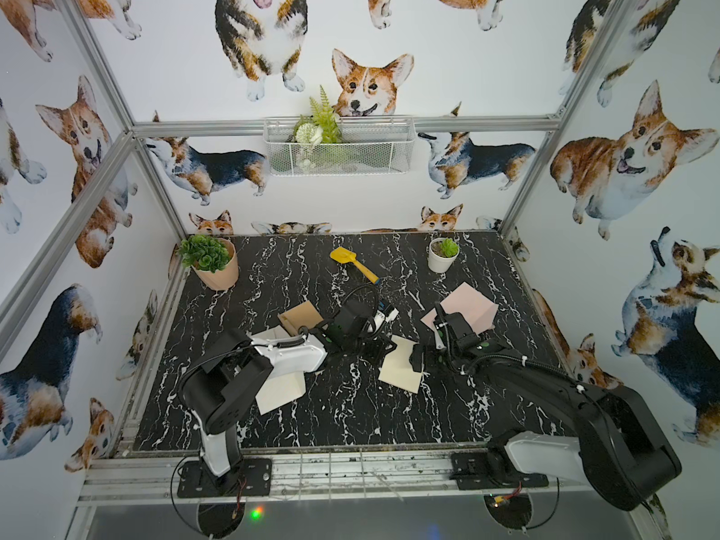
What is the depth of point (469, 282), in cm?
110.0
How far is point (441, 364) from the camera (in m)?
0.781
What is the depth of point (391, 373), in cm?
90.6
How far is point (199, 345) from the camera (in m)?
0.968
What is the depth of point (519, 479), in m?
0.694
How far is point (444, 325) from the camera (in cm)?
71.3
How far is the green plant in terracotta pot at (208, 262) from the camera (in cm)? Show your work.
Opposite edges: (208, 234), (208, 289)
Real size: about 17.3 cm
Apparent size = 289 - 234 = 55 px
Focal length: about 340 px
Depth = focal length * real size / apparent size = 340 * 17.3 / 55 = 106.9 cm
